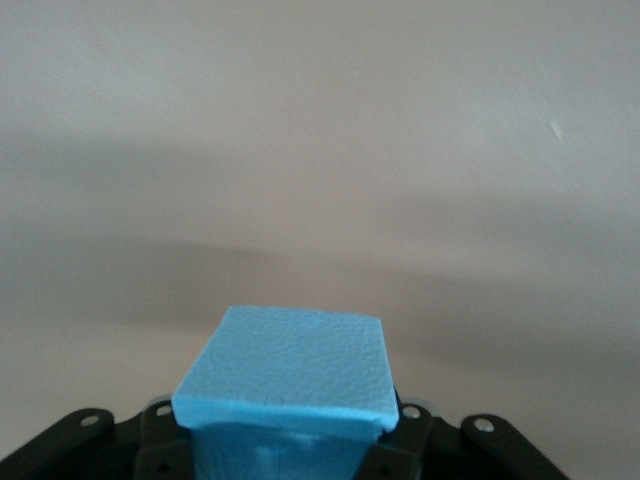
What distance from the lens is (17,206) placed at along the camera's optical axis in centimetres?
28.7

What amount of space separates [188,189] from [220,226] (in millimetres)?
35

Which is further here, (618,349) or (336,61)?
(618,349)

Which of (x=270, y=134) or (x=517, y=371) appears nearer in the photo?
(x=270, y=134)

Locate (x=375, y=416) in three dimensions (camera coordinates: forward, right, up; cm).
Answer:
(9.9, 1.3, -4.4)

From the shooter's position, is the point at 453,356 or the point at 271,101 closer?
the point at 271,101

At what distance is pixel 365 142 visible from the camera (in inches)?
10.62

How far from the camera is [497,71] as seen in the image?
0.26 m

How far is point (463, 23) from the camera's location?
0.819ft

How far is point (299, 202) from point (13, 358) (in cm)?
27.2

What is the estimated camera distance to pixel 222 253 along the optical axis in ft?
0.96

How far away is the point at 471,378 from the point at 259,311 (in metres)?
0.23

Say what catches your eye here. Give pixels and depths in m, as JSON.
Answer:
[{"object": "blue block", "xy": [286, 376], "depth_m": 0.112}]

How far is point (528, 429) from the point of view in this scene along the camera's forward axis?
0.32 meters

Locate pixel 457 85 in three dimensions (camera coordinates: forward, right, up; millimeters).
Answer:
(259, 90, 107)

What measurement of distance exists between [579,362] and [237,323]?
0.29 m

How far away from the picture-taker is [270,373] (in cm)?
11.2

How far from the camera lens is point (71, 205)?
0.29 m
